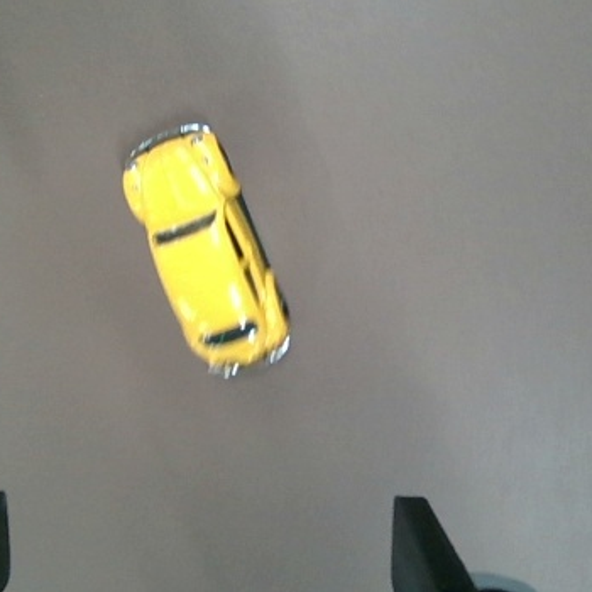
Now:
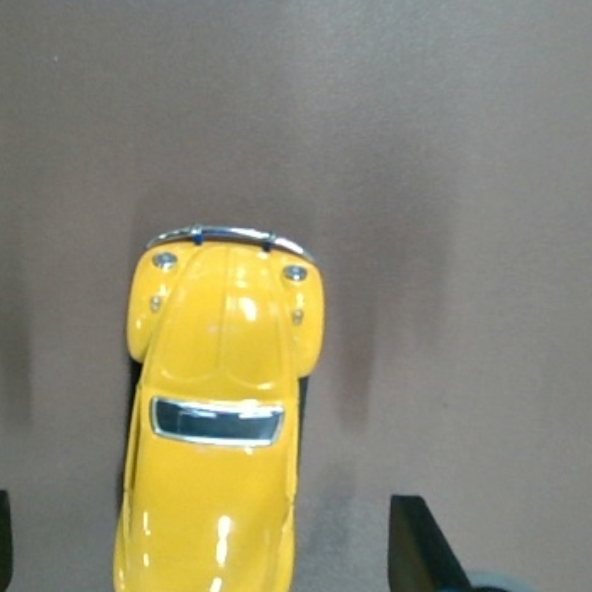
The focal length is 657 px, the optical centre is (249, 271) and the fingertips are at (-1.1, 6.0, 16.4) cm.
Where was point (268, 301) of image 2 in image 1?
[188, 162]
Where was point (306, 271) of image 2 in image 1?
[202, 136]
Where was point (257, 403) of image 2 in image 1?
[203, 212]
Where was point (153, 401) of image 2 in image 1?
[154, 236]
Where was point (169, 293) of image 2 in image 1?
[142, 181]
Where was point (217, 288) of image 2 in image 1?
[161, 167]
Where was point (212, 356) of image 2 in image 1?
[172, 200]
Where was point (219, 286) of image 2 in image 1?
[161, 166]
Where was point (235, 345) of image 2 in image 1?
[180, 190]
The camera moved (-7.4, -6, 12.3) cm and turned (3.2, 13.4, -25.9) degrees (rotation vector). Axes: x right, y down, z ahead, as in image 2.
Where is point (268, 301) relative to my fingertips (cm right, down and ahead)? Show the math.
In image 1: (188, 162)
Lens distortion: small
Without the rotation = (188, 162) rotated by (-3.2, -13.4, 25.9) degrees = (82, 144)
Disparity in x = 82 − 268 = -186 px
Pixels from centre = 82 − 249 = -167 px
Depth = (focal length × move right − pixels from centre × move ahead) ÷ disparity = (657 × (-7.4) − (-167) × 12.3) ÷ (-186) = (-4861.8 − (-2054.1)) ÷ (-186) = -2807.7 ÷ (-186) = 15.1 cm
Right of the camera = (x − centre x) × depth ÷ focal length = (268 − 249) × 15.1 ÷ 657 = 0.4 cm
Down from the camera = (y − centre y) × depth ÷ focal length = (301 − 271) × 15.1 ÷ 657 = 0.7 cm
Offset = (right, down, depth) − fingertips = (0.4, 0.7, 15.1) − (-1.1, 6.0, 16.4) = (1.5, -5.3, -1.3) cm
Between the fingers? no
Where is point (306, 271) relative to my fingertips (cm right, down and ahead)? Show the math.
In image 1: (202, 136)
Lens distortion: small
Without the rotation = (202, 136) rotated by (-3.2, -13.4, 25.9) degrees = (107, 127)
Disparity in x = 107 − 306 = -199 px
Pixels from centre = 107 − 249 = -142 px
Depth = (focal length × move right − pixels from centre × move ahead) ÷ disparity = (657 × (-7.4) − (-142) × 12.3) ÷ (-199) = (-4861.8 − (-1746.6)) ÷ (-199) = -3115.2 ÷ (-199) = 15.7 cm
Right of the camera = (x − centre x) × depth ÷ focal length = (306 − 249) × 15.7 ÷ 657 = 1.4 cm
Down from the camera = (y − centre y) × depth ÷ focal length = (271 − 271) × 15.7 ÷ 657 = 0.0 cm
Offset = (right, down, depth) − fingertips = (1.4, 0.0, 15.7) − (-1.1, 6.0, 16.4) = (2.5, -6.0, -0.7) cm
Between the fingers? no
